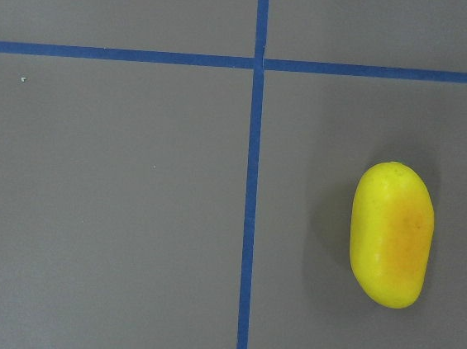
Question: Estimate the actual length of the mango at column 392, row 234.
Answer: approximately 0.113 metres

